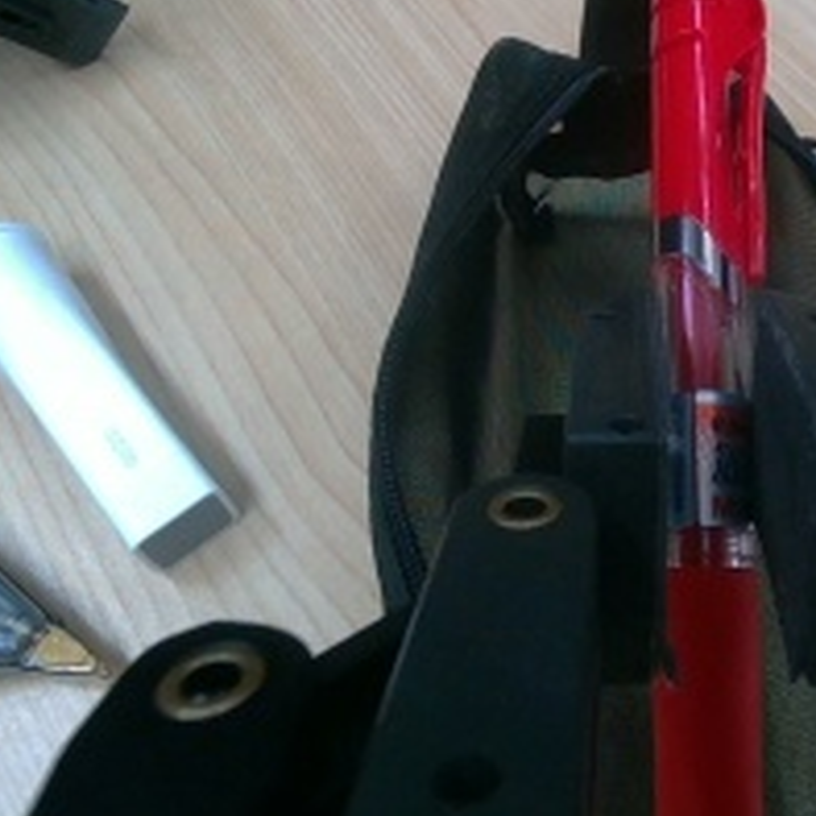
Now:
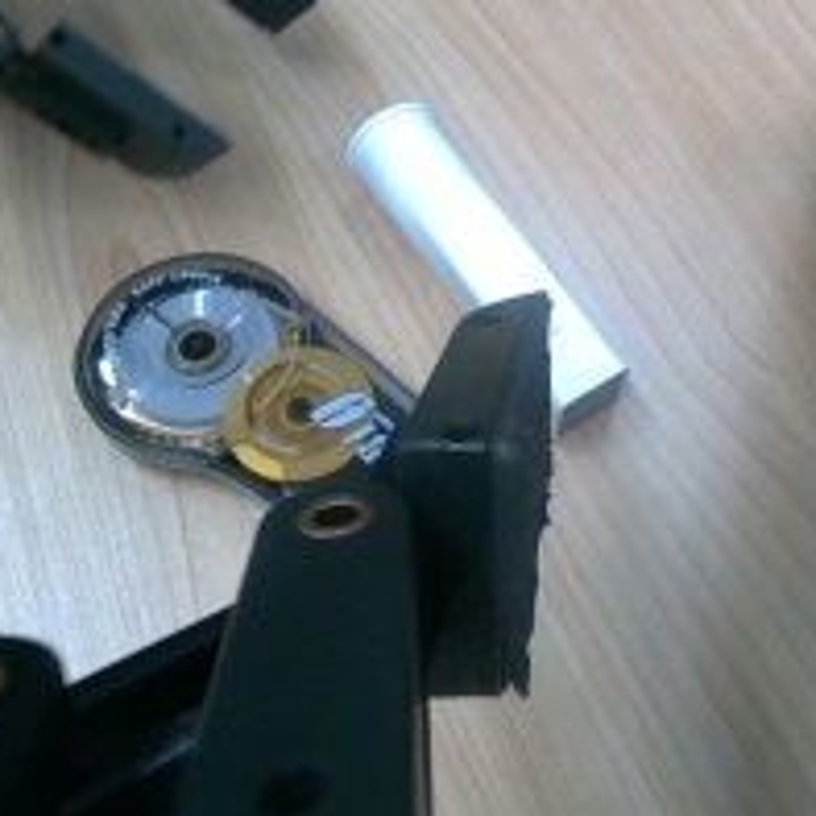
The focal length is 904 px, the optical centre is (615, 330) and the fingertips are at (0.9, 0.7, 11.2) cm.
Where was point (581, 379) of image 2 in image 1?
[161, 511]
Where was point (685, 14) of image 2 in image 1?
[363, 68]
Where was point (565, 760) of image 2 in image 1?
out of view
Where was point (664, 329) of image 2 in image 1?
[302, 426]
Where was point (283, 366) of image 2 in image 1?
out of view
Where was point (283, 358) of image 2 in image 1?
out of view
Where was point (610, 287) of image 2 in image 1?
[249, 387]
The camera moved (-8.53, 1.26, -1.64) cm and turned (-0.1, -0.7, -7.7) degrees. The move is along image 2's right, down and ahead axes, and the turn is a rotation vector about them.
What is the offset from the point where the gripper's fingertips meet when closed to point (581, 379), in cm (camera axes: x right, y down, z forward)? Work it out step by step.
Match in image 1: (161, 511)
Lens distortion: small
Without the rotation = (161, 511) rotated by (0.1, 0.7, 7.7) degrees = (155, 447)
Shift in x = 155 - 581 = -426 px
Pixels from centre = 155 - 615 = -460 px
Depth = (focal length * move right - pixels from centre * move ahead) / shift = (904 * (-8.53) - (-460) * (-1.64)) / (-426) = (-7711.12 - 754.4) / (-426) = -8465.52 / (-426) = 19.9 cm
Right of the camera = (x - centre x) * depth / focal length = (581 - 615) * 19.9 / 904 = -0.7 cm
Down from the camera = (y - centre y) * depth / focal length = (379 - 330) * 19.9 / 904 = 1.1 cm
From the fingertips = (right, down, depth) - fingertips = (-0.7, 1.1, 19.9) - (0.9, 0.7, 11.2) = (-1.6, 0.4, 8.7) cm
Between the fingers? no
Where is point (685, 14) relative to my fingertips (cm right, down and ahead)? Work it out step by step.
Match in image 1: (363, 68)
Lens distortion: small
Without the rotation = (363, 68) rotated by (0.1, 0.7, 7.7) degrees = (412, 37)
Shift in x = 412 - 685 = -273 px
Pixels from centre = 412 - 615 = -203 px
Depth = (focal length * move right - pixels from centre * move ahead) / shift = (904 * (-8.53) - (-203) * (-1.64)) / (-273) = (-7711.12 - 332.92) / (-273) = -8044.04 / (-273) = 29.5 cm
Right of the camera = (x - centre x) * depth / focal length = (685 - 615) * 29.5 / 904 = 2.3 cm
Down from the camera = (y - centre y) * depth / focal length = (14 - 330) * 29.5 / 904 = -10.3 cm
From the fingertips = (right, down, depth) - fingertips = (2.3, -10.3, 29.5) - (0.9, 0.7, 11.2) = (1.4, -11.0, 18.3) cm
Between the fingers? no
